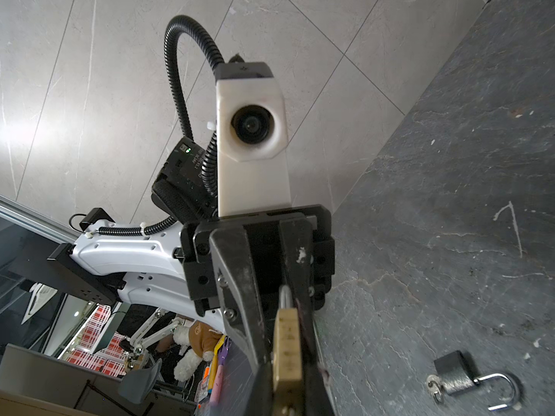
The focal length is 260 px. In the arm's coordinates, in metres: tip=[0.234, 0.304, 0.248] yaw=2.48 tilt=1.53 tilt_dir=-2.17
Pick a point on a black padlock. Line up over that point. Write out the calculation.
Black padlock: pixel (452, 375)
Where the gripper would land: below the image
Gap right in the image: about -0.020 m
Gap up in the image: about 0.089 m
Image right, in the arm's axes = (cos(yaw), sin(yaw)) = (cos(2.48), sin(2.48)) = (-0.789, 0.614)
Image up, in the arm's axes = (-sin(yaw), cos(yaw)) = (-0.614, -0.789)
Move = gap right * image right + gap up * image up = -0.020 * (-0.789, 0.614) + 0.089 * (-0.614, -0.789) = (-0.039, -0.083) m
Target = tip + move = (0.234, 0.304) + (-0.039, -0.083) = (0.195, 0.221) m
Distance to move = sqrt((-0.039)^2 + (-0.083)^2) = 0.092 m
Lined up already (within 0.02 m)? 0.092 >= 0.02, so no
